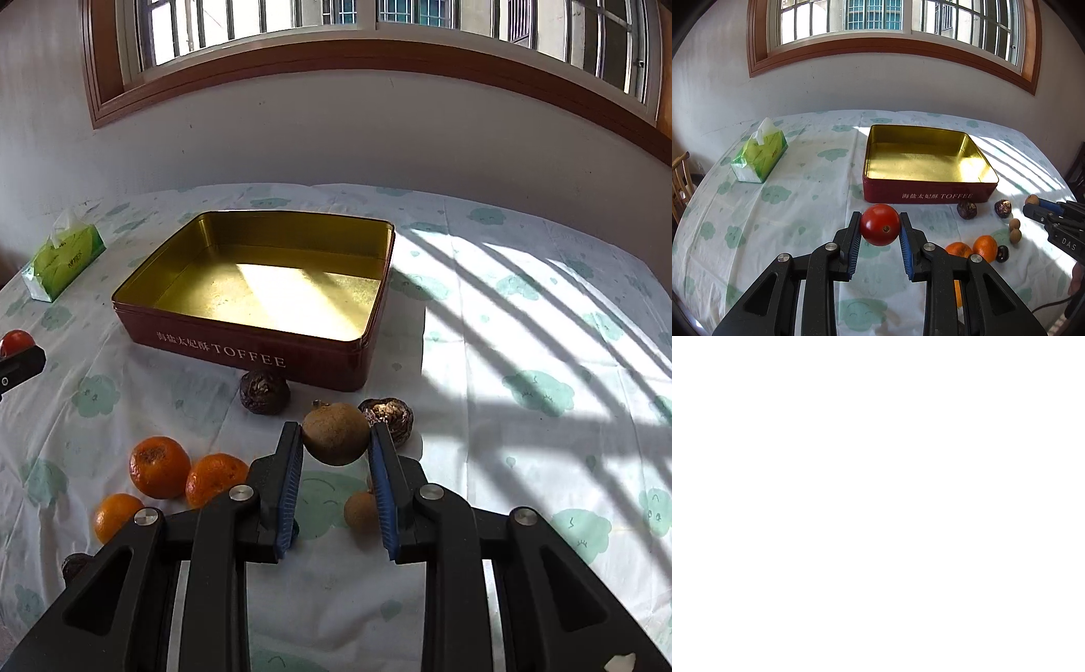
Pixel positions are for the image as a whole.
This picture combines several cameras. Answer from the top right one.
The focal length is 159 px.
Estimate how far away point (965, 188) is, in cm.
21.7
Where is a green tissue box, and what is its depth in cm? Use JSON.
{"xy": [760, 156], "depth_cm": 26.0}
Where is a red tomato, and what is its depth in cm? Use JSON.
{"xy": [880, 224], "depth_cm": 9.9}
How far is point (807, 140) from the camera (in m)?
0.389
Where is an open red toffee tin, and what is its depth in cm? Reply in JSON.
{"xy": [927, 192], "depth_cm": 22.7}
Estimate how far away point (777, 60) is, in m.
0.460
